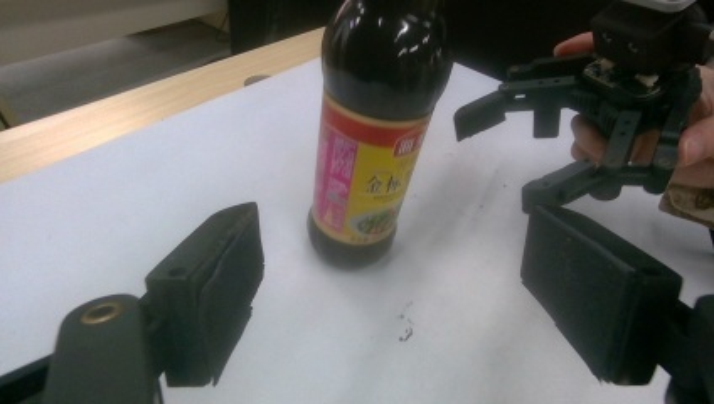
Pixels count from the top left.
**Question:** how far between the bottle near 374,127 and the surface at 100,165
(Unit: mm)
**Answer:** 256

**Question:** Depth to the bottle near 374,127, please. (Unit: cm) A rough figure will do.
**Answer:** 18

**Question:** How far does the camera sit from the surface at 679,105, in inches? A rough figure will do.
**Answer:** 8

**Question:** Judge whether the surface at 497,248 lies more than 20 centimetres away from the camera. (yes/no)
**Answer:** yes

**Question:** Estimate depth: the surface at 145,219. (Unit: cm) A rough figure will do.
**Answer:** 27

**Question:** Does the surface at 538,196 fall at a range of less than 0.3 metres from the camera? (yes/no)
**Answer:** yes

